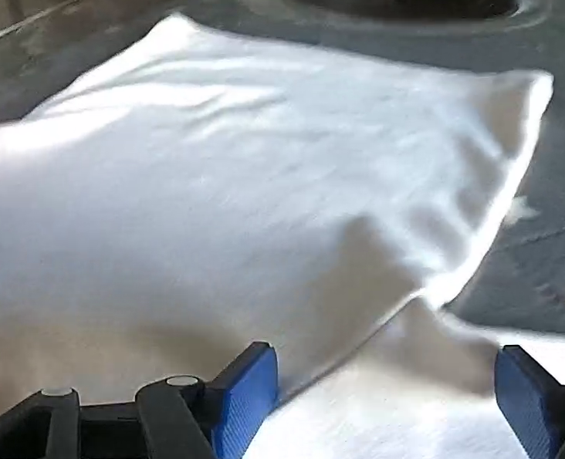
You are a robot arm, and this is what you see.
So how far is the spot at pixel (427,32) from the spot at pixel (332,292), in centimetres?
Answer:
30.2 centimetres.
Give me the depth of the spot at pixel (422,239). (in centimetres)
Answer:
21.7 centimetres.
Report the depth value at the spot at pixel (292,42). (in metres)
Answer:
0.416 metres.
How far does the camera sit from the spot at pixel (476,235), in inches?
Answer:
8.4 inches.
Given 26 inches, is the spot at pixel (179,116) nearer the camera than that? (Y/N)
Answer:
Y.
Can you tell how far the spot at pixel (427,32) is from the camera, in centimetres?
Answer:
42.4 centimetres.
